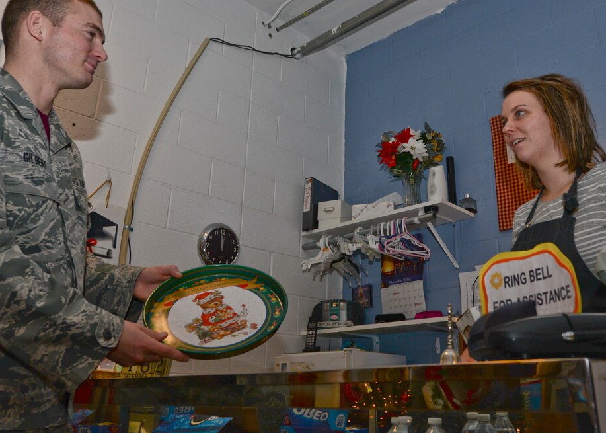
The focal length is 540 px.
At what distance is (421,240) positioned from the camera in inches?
123

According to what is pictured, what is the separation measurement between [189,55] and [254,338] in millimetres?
2397

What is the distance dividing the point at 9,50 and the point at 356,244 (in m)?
2.09

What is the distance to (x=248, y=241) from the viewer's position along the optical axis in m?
3.09

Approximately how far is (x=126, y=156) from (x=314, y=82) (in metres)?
1.62

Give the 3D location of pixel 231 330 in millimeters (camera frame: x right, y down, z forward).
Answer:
(-150, 239, 1126)

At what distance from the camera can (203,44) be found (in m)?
3.13

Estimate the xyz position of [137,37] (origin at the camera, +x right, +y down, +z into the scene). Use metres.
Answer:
(-0.88, -0.95, 2.87)

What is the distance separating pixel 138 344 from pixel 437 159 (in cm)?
243

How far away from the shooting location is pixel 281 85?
3.58 m

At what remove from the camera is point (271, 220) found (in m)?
3.27

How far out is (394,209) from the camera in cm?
303

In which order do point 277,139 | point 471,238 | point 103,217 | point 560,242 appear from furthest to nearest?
point 277,139 → point 471,238 → point 103,217 → point 560,242

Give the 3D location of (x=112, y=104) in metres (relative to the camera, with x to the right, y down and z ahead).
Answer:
(-0.95, -0.56, 2.68)

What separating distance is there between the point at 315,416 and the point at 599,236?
91 centimetres

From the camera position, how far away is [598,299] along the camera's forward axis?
50.8 inches

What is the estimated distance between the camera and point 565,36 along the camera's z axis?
2.85 m

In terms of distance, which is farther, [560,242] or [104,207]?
[104,207]

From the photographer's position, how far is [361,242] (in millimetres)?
3120

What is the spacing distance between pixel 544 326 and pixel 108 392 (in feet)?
3.38

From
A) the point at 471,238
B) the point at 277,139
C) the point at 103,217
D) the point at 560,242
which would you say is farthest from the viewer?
the point at 277,139

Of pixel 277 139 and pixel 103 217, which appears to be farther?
pixel 277 139

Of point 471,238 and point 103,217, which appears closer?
point 103,217
